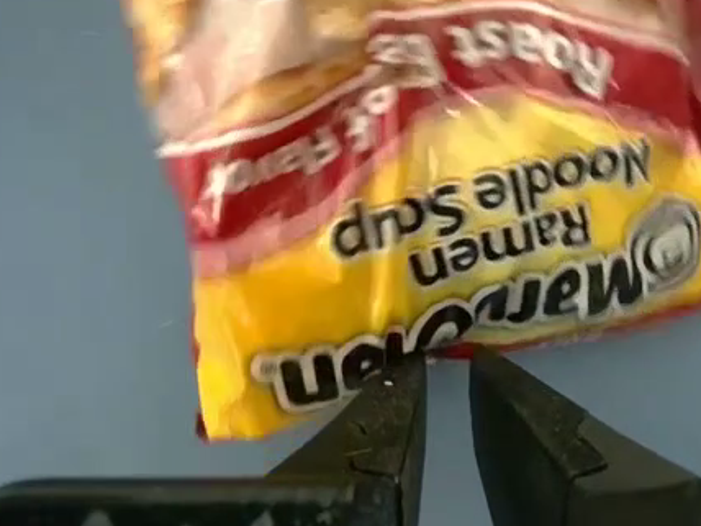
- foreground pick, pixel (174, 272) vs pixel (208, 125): Pixel (208, 125).
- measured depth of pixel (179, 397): 5.2 inches.
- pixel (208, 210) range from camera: 3.7 inches.
